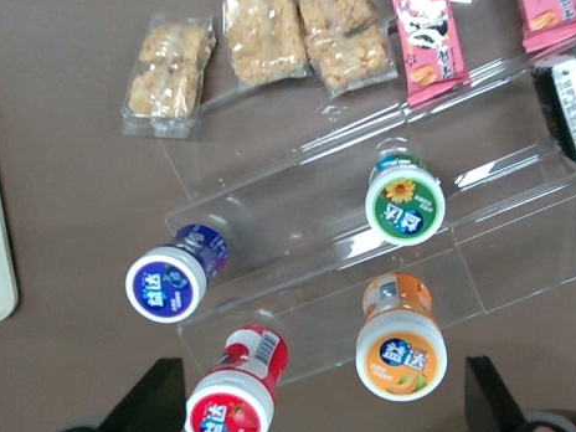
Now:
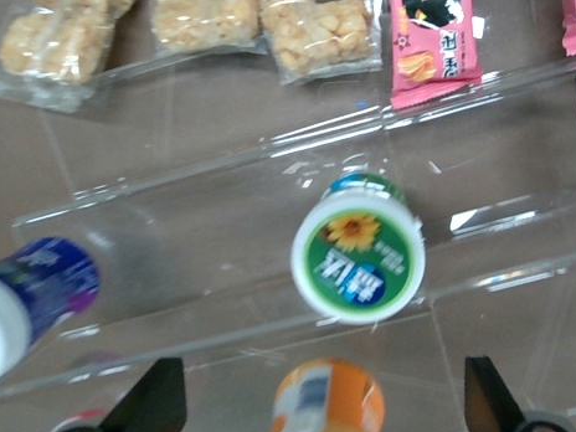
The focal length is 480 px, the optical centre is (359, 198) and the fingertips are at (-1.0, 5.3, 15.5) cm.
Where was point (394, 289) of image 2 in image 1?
[428, 222]
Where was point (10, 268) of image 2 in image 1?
[182, 244]
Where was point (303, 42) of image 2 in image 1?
[342, 69]
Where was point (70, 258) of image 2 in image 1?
[210, 236]
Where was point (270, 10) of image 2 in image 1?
[314, 47]
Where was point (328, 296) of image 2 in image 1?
[390, 231]
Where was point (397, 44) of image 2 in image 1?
[408, 61]
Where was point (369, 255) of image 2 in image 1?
[411, 204]
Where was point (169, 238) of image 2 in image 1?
[271, 214]
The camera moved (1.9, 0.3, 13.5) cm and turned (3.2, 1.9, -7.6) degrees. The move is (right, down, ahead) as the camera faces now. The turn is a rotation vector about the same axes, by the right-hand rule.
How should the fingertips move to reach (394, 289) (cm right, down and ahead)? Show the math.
Same point in image 1: (428, 222)
Lens distortion: small
Corrected for the turn = (428, 222) rotated by (-3.2, -1.9, 7.6) degrees = (407, 257)
Disparity in y = 257 - 289 = -32 px
Pixels from centre = 257 - 198 = 59 px
Depth = (focal length × move down - pixels from centre × move ahead) / disparity = (480 × 0.3 - 59 × 13.5) / (-32) = (144 - 796.5) / (-32) = -652.5 / (-32) = 20.4 cm
Right of the camera = (x - centre x) × depth / focal length = (394 - 359) × 20.4 / 480 = 1.5 cm
Down from the camera = (y - centre y) × depth / focal length = (289 - 198) × 20.4 / 480 = 3.9 cm
Offset = (right, down, depth) - fingertips = (1.5, 3.9, 20.4) - (-1.0, 5.3, 15.5) = (2.5, -1.4, 4.9) cm
If I closed now, would that point be between the fingertips? no
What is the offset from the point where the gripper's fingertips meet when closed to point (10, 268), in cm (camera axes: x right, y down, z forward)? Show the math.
Same point in image 1: (182, 244)
Lens distortion: small
Corrected for the turn = (182, 244) rotated by (-3.2, -1.9, 7.6) degrees = (156, 247)
Disparity in x = 156 - 10 = 146 px
Pixels from centre = 156 - 359 = -203 px
Depth = (focal length × move right - pixels from centre × move ahead) / disparity = (480 × 1.9 - (-203) × 13.5) / 146 = (912 - (-2740.5)) / 146 = 3652.5 / 146 = 25.0 cm
Right of the camera ≈ -18.4 cm
Down from the camera ≈ 3.7 cm
Offset = (right, down, depth) - fingertips = (-18.4, 3.7, 25.0) - (-1.0, 5.3, 15.5) = (-17.4, -1.6, 9.5) cm
If I closed now, would that point be between the fingertips? no
